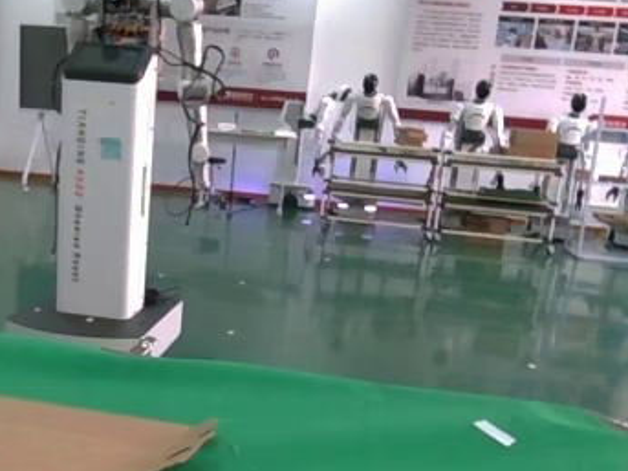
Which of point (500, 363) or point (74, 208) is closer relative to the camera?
point (74, 208)

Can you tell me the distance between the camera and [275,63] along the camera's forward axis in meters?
6.47

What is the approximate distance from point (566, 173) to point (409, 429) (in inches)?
218.42

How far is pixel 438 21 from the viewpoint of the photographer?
21.044ft

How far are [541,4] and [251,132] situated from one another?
2562 mm

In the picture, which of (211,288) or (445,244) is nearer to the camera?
(211,288)

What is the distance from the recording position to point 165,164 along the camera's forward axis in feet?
20.39

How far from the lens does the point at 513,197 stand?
595.0cm

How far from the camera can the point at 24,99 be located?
21.320 feet

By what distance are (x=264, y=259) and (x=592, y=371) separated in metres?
2.22

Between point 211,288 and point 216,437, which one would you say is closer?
point 216,437

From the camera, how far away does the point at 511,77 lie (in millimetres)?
6433

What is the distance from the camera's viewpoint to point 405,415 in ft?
2.30

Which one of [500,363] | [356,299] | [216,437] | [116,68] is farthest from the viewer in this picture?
[356,299]

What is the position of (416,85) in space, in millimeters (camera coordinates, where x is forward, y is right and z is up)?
(6474, 853, 1267)

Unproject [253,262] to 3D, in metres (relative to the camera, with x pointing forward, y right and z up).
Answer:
(4.677, -0.398, -0.181)

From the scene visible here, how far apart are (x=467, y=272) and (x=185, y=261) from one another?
191.3cm

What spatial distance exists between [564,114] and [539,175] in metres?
0.71

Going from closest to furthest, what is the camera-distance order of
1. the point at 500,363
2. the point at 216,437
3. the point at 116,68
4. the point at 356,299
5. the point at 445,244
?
the point at 216,437 < the point at 116,68 < the point at 500,363 < the point at 356,299 < the point at 445,244

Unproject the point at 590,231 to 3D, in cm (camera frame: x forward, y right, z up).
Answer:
(611.0, 219.9, 1.1)

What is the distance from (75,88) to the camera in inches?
95.13

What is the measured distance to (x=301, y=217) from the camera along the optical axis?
6.26 metres

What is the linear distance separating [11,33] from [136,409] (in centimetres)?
686.3
